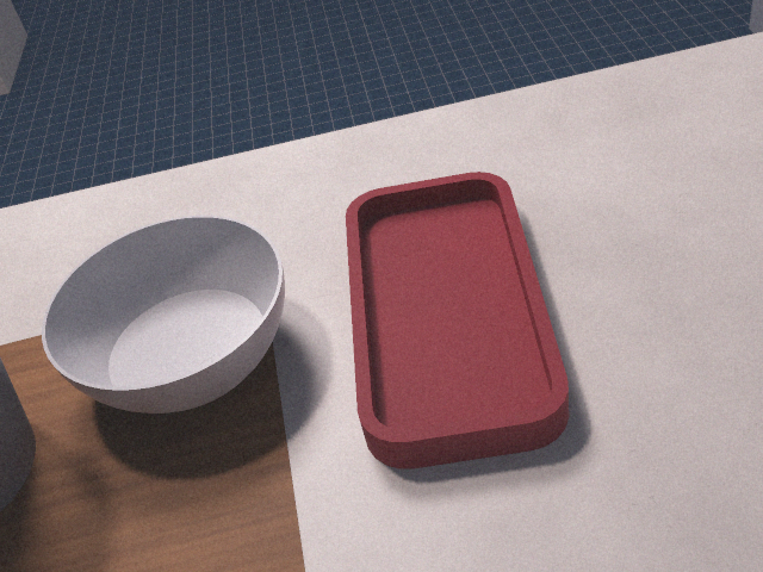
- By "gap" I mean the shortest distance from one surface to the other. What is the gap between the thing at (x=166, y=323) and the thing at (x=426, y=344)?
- about 0.026 m
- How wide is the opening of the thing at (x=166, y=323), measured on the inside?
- about 0.091 m
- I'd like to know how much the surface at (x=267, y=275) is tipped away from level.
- about 64°
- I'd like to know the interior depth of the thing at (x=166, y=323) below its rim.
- about 0.030 m
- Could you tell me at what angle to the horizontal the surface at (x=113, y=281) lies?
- about 67°
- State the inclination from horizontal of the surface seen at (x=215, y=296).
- about 1°
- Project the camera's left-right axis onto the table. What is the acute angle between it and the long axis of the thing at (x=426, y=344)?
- about 86°
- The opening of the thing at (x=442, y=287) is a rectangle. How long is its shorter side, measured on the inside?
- about 0.063 m
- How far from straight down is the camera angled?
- about 47°
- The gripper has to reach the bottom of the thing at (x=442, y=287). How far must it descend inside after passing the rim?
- about 0.010 m
